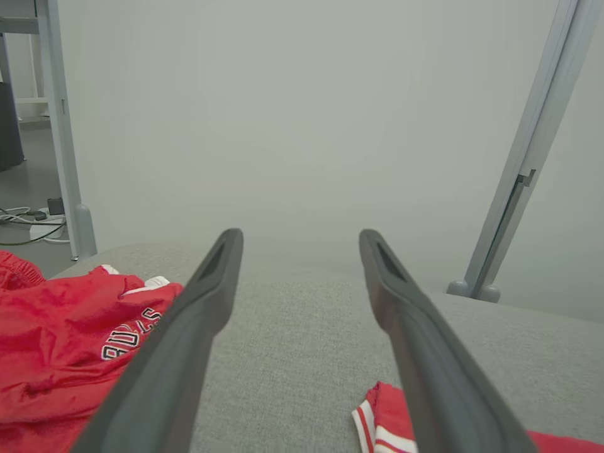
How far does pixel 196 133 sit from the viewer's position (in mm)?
681

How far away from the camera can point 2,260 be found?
30.6cm

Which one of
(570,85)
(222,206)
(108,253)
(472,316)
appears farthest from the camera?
(222,206)

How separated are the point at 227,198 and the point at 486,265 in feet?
1.982

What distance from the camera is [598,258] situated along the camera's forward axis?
0.601 metres

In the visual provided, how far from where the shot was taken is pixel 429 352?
6.4 centimetres

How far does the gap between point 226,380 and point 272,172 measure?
0.495 metres

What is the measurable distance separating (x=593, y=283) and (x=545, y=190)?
0.246 meters

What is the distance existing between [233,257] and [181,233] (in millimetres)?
753

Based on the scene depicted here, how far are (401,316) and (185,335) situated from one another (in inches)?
1.95

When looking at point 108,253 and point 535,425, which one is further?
point 108,253

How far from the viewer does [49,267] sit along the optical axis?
95.2cm

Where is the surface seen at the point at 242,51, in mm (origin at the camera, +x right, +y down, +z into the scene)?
(-116, -345, 595)

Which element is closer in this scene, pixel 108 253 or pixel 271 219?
pixel 108 253

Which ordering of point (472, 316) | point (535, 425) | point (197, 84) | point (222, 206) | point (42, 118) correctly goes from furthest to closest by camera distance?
1. point (42, 118)
2. point (222, 206)
3. point (197, 84)
4. point (472, 316)
5. point (535, 425)

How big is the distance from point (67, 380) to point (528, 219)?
2.441 feet

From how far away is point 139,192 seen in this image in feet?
2.533

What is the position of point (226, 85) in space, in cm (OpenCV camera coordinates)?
(-15.5, -29.0, 62.7)

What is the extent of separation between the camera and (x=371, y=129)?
0.601 meters

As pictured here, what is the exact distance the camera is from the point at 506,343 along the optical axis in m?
0.318

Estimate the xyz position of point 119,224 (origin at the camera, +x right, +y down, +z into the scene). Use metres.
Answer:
(-0.483, -0.005, 0.826)

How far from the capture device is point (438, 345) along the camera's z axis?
0.212 feet

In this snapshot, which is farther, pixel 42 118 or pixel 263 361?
pixel 42 118
